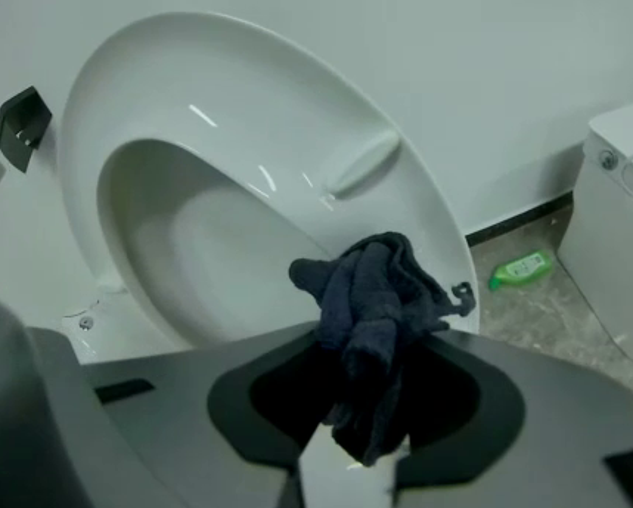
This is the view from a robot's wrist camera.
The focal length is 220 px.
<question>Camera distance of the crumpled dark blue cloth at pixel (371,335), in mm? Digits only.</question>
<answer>87</answer>
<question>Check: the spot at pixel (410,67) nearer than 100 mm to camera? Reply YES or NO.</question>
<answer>NO</answer>
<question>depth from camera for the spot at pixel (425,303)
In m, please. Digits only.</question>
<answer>0.097</answer>
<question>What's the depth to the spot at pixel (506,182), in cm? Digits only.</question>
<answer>47.7</answer>
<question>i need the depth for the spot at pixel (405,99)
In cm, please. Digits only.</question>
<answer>33.6</answer>
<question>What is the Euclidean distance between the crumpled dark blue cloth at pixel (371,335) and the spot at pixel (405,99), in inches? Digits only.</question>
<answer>17.1</answer>
